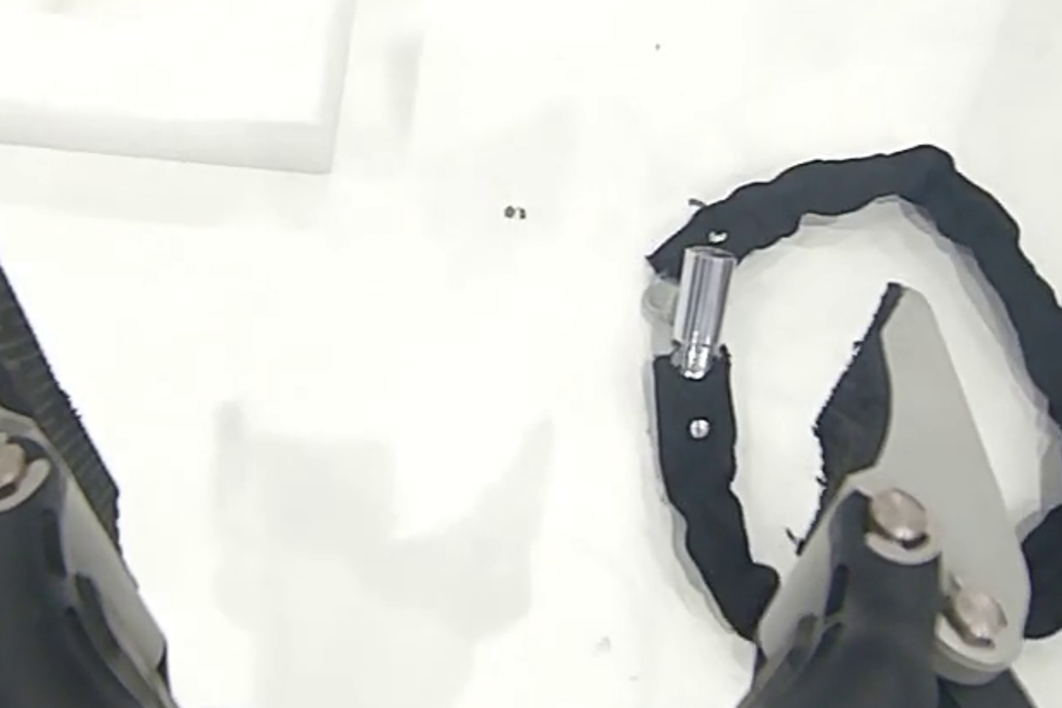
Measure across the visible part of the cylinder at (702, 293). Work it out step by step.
Actual size ≈ 5.0 cm
Opposite edges: (688, 378), (710, 247)
Apparent size = √((710 − 688)² + (378 − 247)²) = 133 px
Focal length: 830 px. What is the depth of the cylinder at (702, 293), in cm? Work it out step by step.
Depth = focal length × actual size ÷ apparent size = 830 × 5.0 ÷ 133 = 31.2 cm
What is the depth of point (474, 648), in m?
0.302
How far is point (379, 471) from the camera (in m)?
0.319
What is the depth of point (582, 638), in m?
0.305
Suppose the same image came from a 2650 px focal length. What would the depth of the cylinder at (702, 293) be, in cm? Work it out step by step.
Depth = focal length × actual size ÷ apparent size = 2650 × 5.0 ÷ 133 = 99.6 cm
